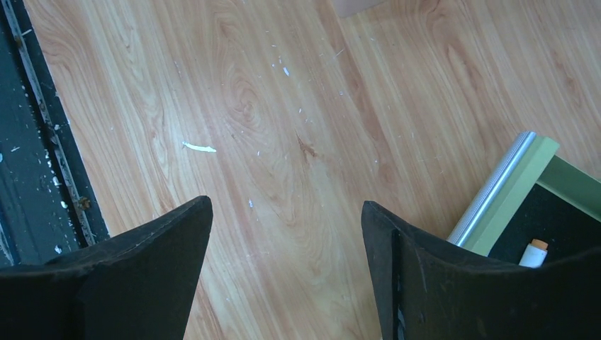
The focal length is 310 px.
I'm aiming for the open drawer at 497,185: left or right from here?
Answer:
right
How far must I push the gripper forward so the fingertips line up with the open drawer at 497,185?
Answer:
1.5 inches
